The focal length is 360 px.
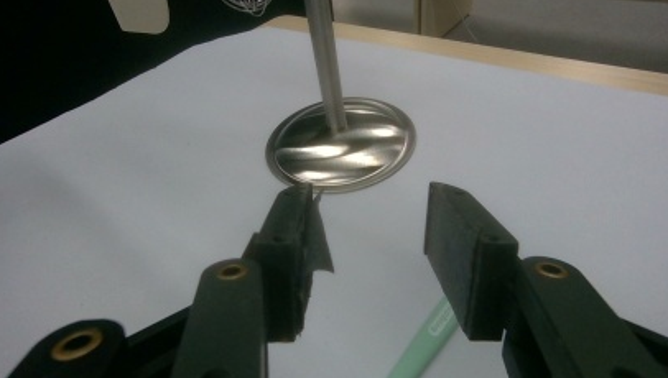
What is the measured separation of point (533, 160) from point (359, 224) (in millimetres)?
159

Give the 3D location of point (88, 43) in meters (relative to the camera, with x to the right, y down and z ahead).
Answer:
(-0.328, -0.194, 0.475)

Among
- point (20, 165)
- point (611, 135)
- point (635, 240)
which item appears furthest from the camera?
point (20, 165)

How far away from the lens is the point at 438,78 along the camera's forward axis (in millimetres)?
412

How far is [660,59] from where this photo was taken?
1.451m

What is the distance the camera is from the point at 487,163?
0.303 meters

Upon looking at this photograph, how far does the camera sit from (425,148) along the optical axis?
0.328 m

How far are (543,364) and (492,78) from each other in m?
0.394

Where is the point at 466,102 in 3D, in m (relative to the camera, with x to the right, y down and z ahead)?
(0.138, -0.090, 0.370)

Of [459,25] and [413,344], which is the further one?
[459,25]

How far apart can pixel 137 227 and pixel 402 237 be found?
22.8 centimetres

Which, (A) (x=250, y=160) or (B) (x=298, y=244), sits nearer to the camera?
(B) (x=298, y=244)

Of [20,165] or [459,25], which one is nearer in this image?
[20,165]

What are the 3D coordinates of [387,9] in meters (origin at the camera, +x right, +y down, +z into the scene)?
(0.308, -1.036, 2.038)

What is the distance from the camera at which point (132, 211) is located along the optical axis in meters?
0.328

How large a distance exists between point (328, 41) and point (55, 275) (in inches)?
11.39

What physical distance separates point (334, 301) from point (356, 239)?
0.052 m

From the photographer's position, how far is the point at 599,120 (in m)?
0.320

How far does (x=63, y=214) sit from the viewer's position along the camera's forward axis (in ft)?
1.115

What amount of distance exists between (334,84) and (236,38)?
13.94 inches

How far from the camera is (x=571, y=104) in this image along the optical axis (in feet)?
1.122

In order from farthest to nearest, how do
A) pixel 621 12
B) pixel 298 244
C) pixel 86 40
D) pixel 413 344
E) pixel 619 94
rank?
pixel 621 12, pixel 86 40, pixel 619 94, pixel 413 344, pixel 298 244

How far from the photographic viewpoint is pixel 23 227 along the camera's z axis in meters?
0.336
